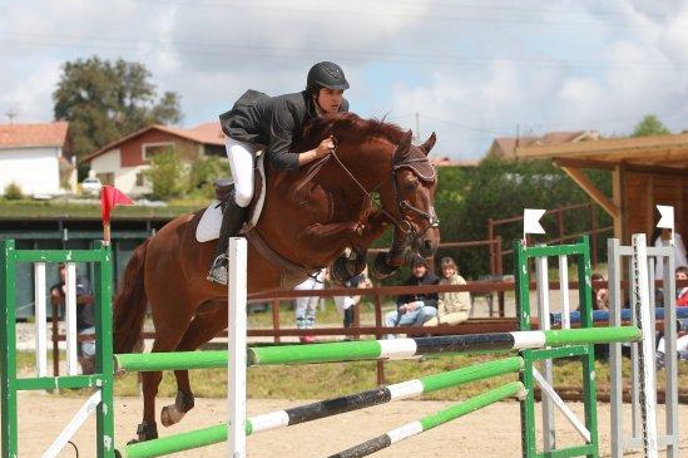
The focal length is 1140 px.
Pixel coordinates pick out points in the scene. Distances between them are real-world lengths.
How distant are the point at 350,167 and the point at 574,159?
8.36 meters

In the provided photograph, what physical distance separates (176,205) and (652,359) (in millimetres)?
49161

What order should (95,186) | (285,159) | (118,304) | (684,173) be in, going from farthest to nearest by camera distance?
(95,186) > (684,173) > (118,304) > (285,159)

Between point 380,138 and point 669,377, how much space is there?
2.09m

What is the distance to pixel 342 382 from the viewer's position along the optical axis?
1157 centimetres

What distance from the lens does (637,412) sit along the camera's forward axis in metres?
5.79

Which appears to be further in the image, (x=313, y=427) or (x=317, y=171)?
(x=313, y=427)

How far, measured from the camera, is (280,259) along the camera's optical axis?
6.66 m

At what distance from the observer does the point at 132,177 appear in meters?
75.9

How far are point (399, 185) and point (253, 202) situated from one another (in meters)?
0.98

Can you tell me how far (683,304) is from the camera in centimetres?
1115

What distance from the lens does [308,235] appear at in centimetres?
639

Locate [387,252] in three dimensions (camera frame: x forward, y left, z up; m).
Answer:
(6.40, -0.25, -0.13)

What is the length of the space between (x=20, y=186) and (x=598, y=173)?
4990 cm

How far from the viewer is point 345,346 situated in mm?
4093

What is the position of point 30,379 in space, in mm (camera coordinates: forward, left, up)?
(3682, 1014, -487)

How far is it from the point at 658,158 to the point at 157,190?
46.9 m

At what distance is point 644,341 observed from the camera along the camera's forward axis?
5672mm

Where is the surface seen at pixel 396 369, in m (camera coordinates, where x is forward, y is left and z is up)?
(11.78, -0.54, -1.45)

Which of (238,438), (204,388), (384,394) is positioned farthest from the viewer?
(204,388)

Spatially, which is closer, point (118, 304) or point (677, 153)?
point (118, 304)

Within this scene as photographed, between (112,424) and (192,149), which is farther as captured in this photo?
(192,149)

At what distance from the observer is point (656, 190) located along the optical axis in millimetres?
15666
